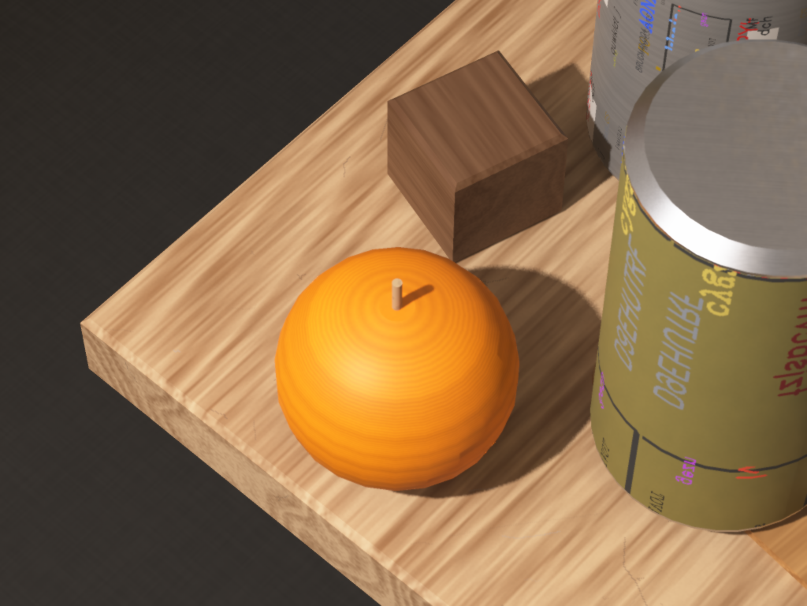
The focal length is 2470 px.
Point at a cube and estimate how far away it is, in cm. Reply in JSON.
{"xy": [476, 155], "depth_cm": 65.4}
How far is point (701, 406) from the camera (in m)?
0.58
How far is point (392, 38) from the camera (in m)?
1.74
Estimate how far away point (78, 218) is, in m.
1.66
